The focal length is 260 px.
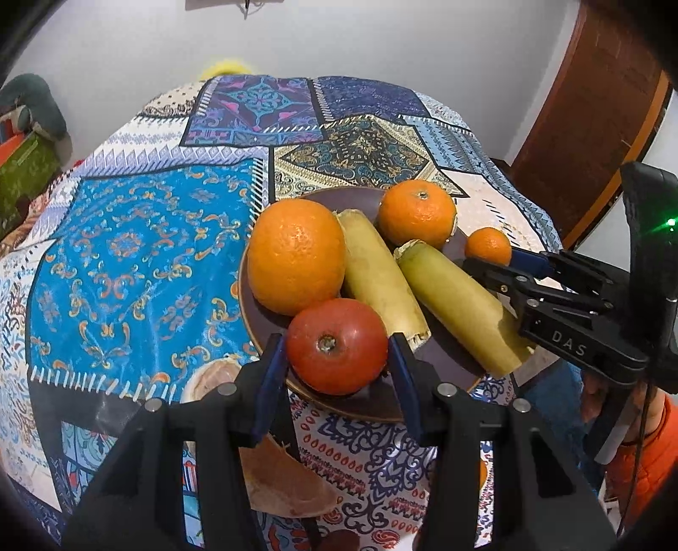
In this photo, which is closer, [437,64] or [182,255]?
[182,255]

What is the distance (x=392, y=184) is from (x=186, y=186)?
0.232 metres

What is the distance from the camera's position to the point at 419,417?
0.068m

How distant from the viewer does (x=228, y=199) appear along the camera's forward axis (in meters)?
0.217

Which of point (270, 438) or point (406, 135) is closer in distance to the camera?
point (270, 438)

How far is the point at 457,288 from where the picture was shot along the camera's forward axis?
0.492 ft

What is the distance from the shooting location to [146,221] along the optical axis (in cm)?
18.6

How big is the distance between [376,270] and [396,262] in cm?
2.7

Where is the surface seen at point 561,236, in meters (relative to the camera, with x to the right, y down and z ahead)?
(1.583, -0.267, 1.344)

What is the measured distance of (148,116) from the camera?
252 mm

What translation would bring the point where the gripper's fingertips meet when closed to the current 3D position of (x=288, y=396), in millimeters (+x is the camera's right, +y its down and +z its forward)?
(-29, 36, 5)

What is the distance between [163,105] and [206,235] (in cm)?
29.4

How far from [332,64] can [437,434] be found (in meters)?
1.330

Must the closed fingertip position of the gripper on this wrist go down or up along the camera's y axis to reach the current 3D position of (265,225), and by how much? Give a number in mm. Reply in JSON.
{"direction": "up", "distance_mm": 59}

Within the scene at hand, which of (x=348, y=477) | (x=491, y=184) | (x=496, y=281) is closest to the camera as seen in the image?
(x=348, y=477)

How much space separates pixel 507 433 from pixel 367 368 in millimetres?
66

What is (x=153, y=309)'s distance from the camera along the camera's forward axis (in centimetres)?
14.4

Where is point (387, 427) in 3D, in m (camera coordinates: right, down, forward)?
(0.029, 0.092, 0.136)

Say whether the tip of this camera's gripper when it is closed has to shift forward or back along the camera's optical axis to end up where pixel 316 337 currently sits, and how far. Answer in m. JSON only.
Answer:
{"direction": "back", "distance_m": 0.022}

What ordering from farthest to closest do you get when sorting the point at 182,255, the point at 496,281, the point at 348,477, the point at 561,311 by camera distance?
the point at 182,255 → the point at 496,281 → the point at 348,477 → the point at 561,311

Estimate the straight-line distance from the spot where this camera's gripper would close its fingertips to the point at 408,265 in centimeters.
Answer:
7.3

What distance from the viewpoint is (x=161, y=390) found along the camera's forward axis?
0.121 meters

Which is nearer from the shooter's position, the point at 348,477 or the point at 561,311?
the point at 561,311

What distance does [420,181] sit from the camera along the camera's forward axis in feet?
0.632

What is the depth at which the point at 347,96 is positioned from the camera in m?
0.395

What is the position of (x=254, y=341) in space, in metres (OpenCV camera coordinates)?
(-0.048, 0.038, 0.136)

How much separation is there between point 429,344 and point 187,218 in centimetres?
21.9
